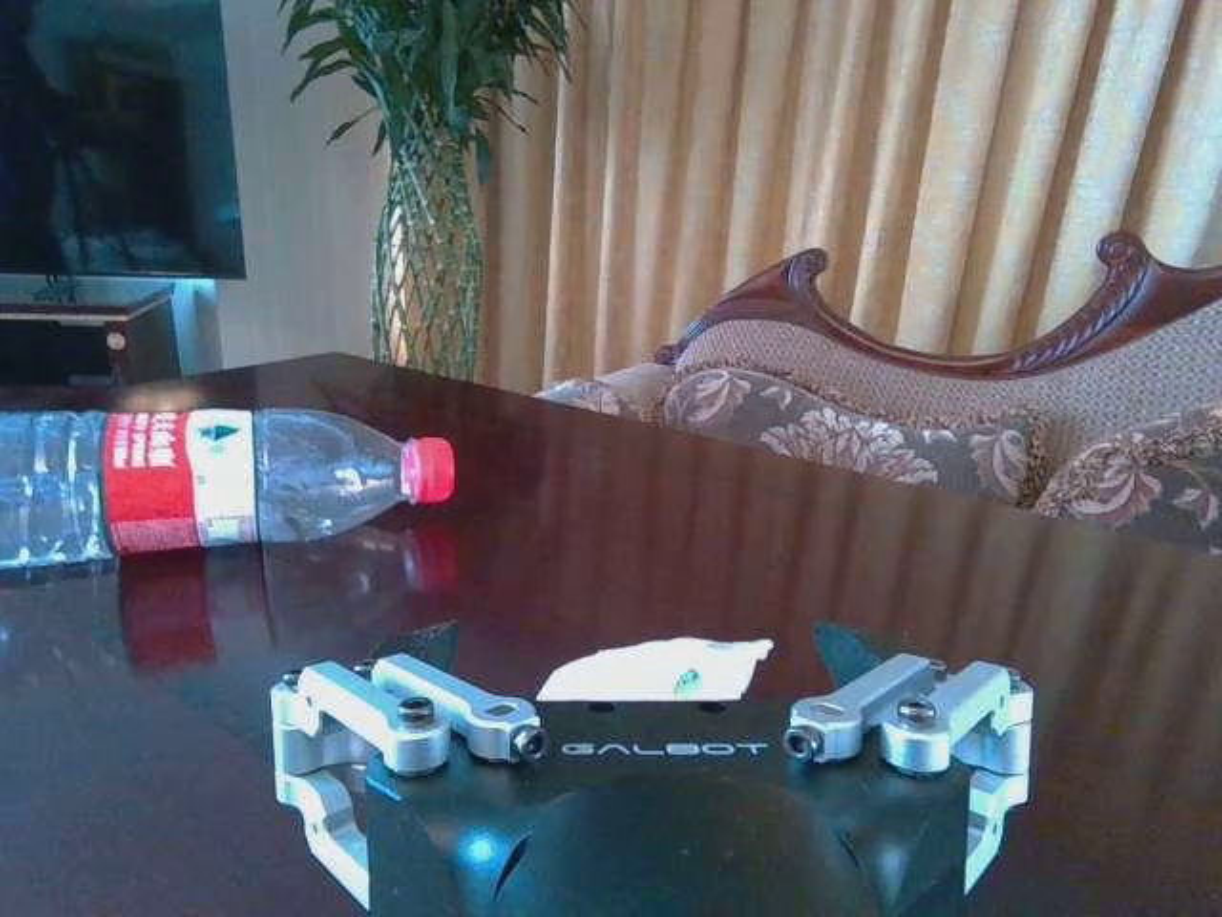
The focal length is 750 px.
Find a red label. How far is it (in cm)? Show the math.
Location: (146, 469)
Opposite edges: (142, 413), (154, 548)
Span in pixels = sqrt((154 - 142)^2 + (548 - 413)^2) = 136 px
Physical span: about 5.8 cm
Distance from the camera = focal length * physical span / span in pixels = 750 * 5.8 / 136 = 32.0 cm
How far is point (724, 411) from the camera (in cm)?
148.7
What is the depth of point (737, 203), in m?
2.236
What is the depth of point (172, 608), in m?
0.296
